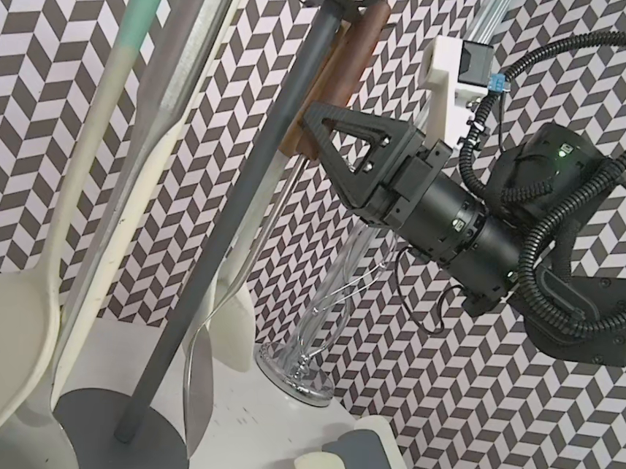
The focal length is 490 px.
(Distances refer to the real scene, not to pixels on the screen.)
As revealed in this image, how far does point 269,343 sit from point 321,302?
162 millimetres

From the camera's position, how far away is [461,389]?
0.816 m

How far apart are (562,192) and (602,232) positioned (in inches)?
16.91

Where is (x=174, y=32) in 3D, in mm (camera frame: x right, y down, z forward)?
(-60, -80, 216)

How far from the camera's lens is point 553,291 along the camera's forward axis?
1.234 ft

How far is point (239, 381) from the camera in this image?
0.684 metres

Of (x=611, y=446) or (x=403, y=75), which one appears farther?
(x=403, y=75)

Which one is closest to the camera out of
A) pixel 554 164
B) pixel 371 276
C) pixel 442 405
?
pixel 554 164

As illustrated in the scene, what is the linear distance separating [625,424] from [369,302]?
0.412 metres

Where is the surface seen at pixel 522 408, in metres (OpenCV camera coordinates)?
(0.306, 0.247, 0.762)

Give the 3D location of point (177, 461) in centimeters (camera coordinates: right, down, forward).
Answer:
(-13.3, 21.0, 44.8)

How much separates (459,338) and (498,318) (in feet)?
0.217

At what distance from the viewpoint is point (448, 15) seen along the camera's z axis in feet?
2.908

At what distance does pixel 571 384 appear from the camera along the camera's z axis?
0.738 m

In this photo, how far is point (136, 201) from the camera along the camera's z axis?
0.810ft

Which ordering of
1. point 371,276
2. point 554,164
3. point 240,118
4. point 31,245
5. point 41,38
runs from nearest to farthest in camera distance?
1. point 554,164
2. point 41,38
3. point 31,245
4. point 240,118
5. point 371,276

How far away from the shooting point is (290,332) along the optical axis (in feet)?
3.182

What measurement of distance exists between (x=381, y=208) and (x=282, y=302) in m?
0.545

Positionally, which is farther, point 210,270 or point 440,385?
point 440,385

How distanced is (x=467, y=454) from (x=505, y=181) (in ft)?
1.744

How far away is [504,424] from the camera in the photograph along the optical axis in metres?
0.768

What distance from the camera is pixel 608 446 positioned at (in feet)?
2.282
